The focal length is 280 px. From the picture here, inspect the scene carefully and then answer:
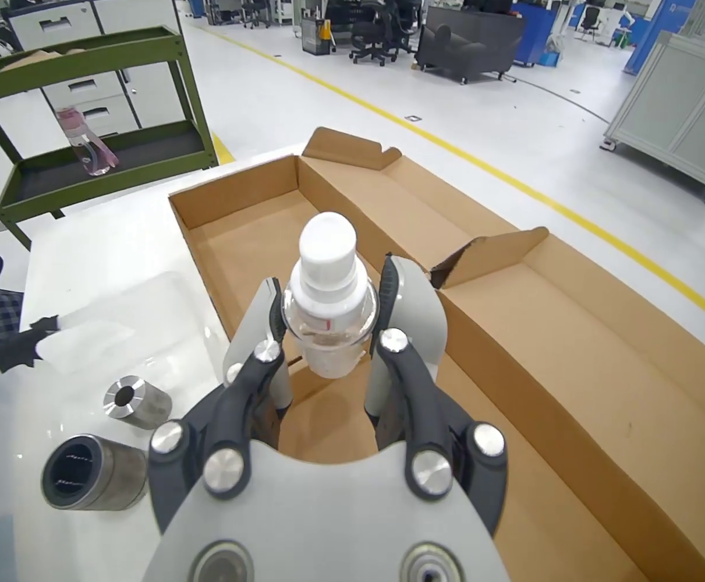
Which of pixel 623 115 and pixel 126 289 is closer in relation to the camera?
pixel 126 289

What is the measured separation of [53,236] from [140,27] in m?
1.427

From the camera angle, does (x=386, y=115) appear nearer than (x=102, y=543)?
No

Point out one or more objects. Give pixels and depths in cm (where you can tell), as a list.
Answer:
- white cap (328,246): 7.9 cm
- metal bushing (134,400): 23.1 cm
- clear tray (123,309)
- dark ring bearing (88,473)
- green cart (109,59): 58.3 cm

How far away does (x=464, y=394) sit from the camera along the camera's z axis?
291 millimetres

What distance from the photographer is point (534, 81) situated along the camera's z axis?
276.2 centimetres

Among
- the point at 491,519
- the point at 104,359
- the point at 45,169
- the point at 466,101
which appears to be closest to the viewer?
the point at 491,519

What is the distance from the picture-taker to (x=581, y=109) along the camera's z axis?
2354mm

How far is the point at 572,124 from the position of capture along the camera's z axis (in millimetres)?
2124

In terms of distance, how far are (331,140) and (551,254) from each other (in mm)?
391

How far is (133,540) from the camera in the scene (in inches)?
8.32

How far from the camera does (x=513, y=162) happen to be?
5.627 ft

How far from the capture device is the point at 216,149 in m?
1.731

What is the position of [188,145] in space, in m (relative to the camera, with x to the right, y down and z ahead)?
(-0.606, -0.534, 0.951)

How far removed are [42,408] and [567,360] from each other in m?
0.535

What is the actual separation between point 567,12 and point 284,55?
3.588 meters

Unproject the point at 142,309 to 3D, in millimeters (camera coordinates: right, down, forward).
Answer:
(-272, 24, 341)

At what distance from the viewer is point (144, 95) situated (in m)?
1.346
